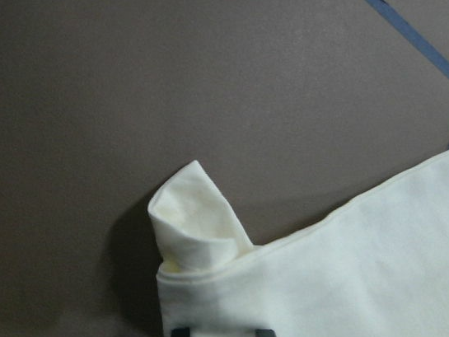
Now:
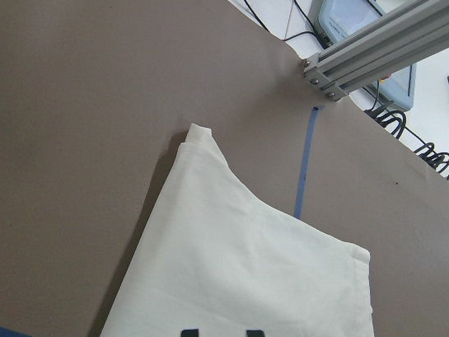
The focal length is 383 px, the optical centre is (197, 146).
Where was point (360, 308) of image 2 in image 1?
out of view
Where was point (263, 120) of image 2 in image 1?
out of view
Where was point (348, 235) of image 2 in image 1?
out of view
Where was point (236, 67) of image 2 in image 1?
out of view
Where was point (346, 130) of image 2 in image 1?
out of view
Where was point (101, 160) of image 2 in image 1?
out of view
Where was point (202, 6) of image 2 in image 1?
out of view
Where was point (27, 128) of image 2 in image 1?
out of view
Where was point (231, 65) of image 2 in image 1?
out of view
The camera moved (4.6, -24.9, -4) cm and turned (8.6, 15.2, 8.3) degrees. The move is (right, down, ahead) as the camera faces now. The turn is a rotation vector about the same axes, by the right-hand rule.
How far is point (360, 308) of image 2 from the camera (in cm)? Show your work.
In image 1: out of view, so can't triangulate
Depth ≈ 44.0 cm
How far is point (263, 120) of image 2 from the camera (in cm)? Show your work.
In image 1: out of view, so can't triangulate
Depth ≈ 44.3 cm
